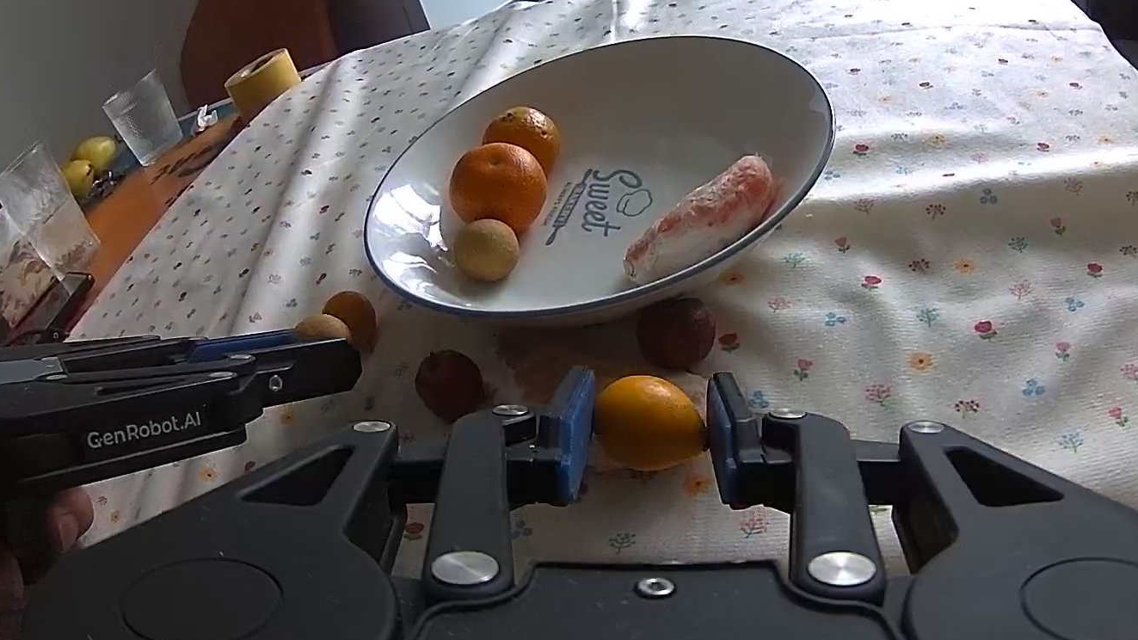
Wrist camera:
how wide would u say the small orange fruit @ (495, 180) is 4.3 centimeters
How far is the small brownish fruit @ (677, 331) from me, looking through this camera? 20.6 centimeters
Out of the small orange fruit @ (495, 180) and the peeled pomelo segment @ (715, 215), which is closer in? the peeled pomelo segment
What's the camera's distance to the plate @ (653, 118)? 33.0 centimeters
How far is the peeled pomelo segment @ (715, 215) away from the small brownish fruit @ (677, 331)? 4.6 centimeters
